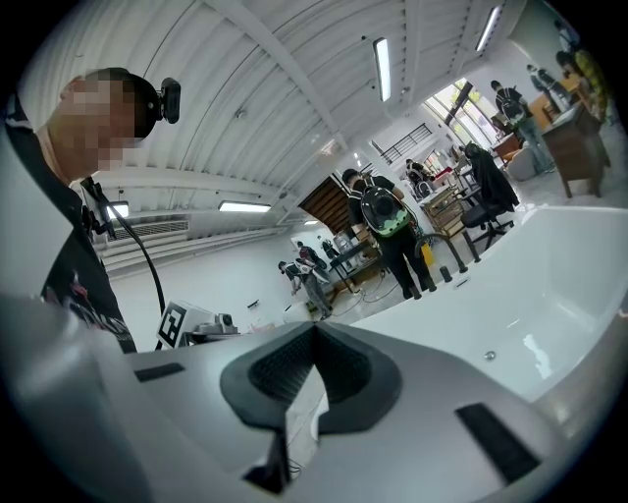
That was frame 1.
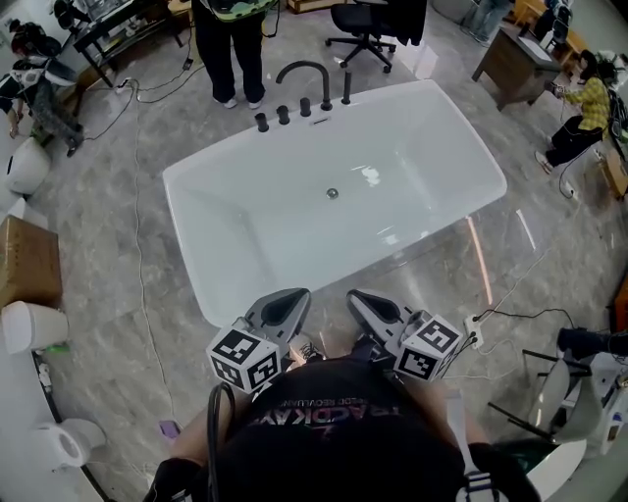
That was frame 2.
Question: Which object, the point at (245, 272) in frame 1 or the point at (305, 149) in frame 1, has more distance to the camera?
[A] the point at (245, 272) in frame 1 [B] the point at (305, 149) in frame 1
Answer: A

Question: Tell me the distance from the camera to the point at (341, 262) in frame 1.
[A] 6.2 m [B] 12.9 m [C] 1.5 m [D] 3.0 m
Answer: D

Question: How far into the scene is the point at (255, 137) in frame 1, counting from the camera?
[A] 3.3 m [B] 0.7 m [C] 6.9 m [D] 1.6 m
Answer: D

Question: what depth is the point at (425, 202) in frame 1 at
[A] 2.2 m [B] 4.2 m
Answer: A

